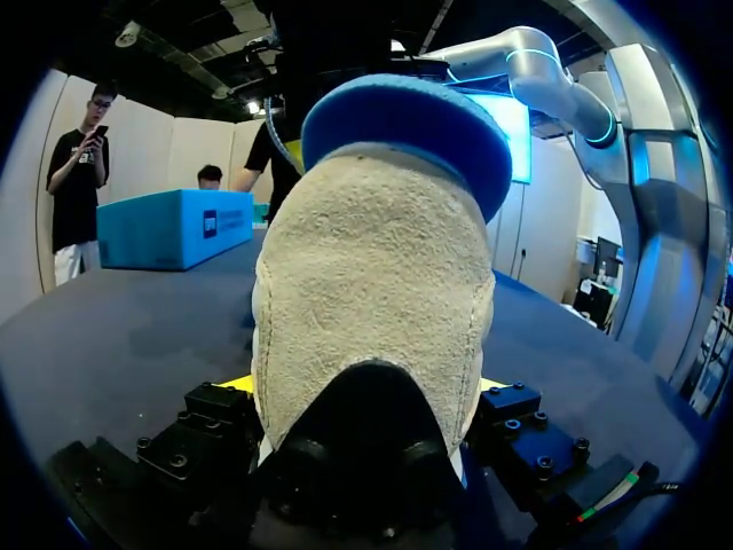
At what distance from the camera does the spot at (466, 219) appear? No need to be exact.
66 millimetres.

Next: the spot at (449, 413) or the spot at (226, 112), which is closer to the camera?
The spot at (449, 413).

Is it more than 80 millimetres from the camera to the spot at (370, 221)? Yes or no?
No.

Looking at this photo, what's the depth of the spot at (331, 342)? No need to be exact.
59 millimetres.

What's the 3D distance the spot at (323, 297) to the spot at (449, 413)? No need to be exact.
50 millimetres.

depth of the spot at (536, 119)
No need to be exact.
1495 millimetres.

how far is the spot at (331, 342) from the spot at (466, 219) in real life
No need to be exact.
52 millimetres.

